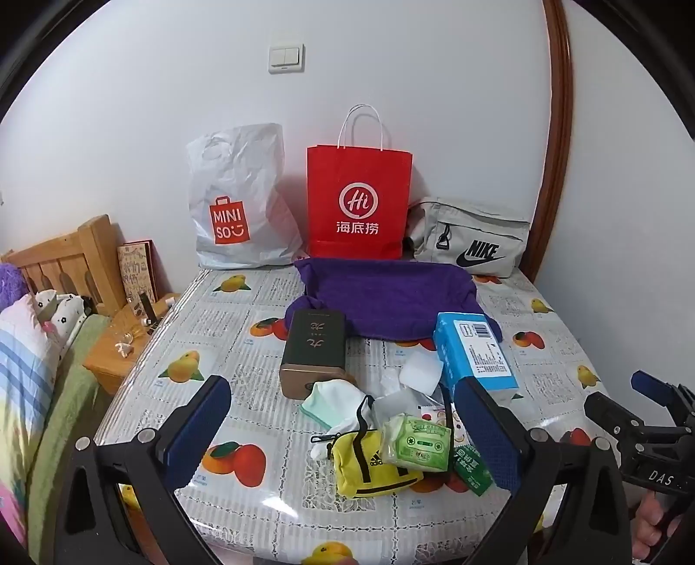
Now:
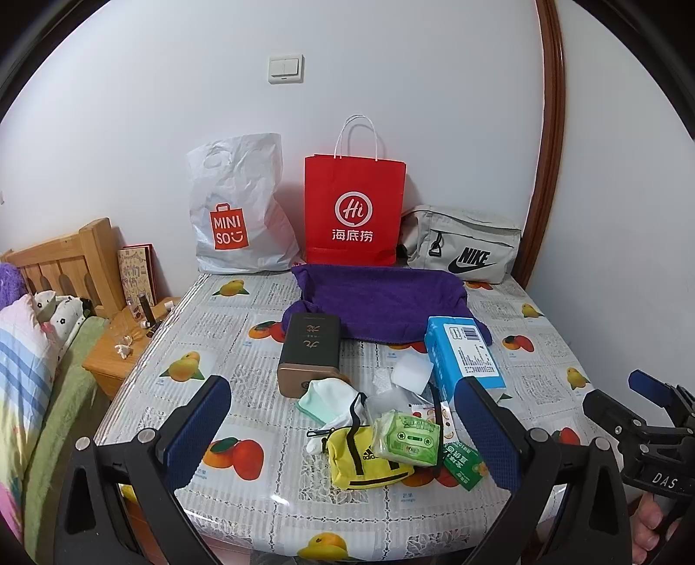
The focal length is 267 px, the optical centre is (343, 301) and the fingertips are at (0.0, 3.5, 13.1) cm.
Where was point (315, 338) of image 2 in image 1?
[319, 337]
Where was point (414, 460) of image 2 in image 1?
[424, 466]
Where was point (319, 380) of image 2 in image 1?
[324, 382]
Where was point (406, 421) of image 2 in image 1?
[416, 425]
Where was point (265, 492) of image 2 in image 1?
[268, 499]
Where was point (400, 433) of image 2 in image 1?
[410, 438]
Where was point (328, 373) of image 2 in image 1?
[333, 375]
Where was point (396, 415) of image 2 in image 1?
[406, 419]
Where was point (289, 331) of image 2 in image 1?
[291, 329]
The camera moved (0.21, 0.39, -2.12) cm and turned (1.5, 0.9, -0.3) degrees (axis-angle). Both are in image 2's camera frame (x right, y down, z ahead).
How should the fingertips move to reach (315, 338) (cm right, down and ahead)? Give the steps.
Same point in image 1: (319, 337)
Lens distortion: small
With the camera's turn undone = (319, 337) rotated by (-1.5, -0.9, 0.3) degrees = (314, 344)
Disparity in y = 344 - 338 = 6 px, too small to triangulate
Depth by eye ≈ 37.1 cm
Right of the camera = (x - centre x) × depth / focal length = (315 - 343) × 37.1 / 267 = -3.9 cm
Down from the camera = (y - centre y) × depth / focal length = (338 - 301) × 37.1 / 267 = 5.1 cm
From the fingertips = (right, down, depth) - fingertips = (-3.9, 5.1, 37.1) - (0.0, 3.5, 13.1) = (-3.9, 1.6, 24.0) cm
Would the fingertips close on that exact spot? no
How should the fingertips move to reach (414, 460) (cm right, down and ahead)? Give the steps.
Same point in image 1: (424, 466)
Lens distortion: too large to triangulate
Depth by eye ≈ 24.6 cm
Right of the camera ≈ 7.8 cm
Down from the camera ≈ 17.2 cm
From the fingertips = (right, down, depth) - fingertips = (7.8, 17.2, 24.6) - (0.0, 3.5, 13.1) = (7.8, 13.7, 11.5) cm
Would the fingertips close on that exact spot? no
